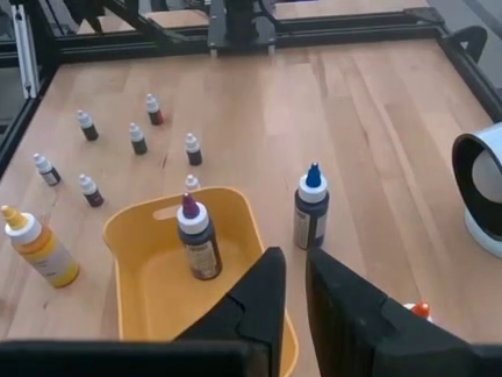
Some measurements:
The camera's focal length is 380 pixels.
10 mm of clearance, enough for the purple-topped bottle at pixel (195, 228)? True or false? false
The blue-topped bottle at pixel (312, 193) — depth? I'd estimate 362 mm.
